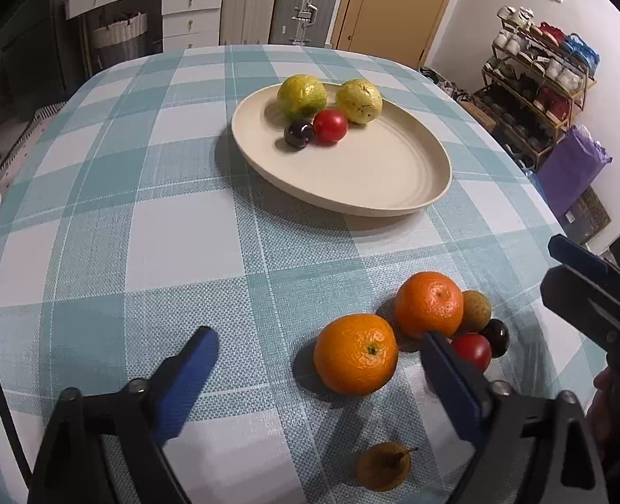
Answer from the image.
The distance between the lens and the small brown fruit at (383, 466) is 0.090 m.
The camera sees the surface at (145, 393) at a depth of 0.061 m.
The surface at (310, 380) has a depth from the camera of 0.129 m.
Looking through the camera, the surface at (340, 123) is about 0.218 m away.
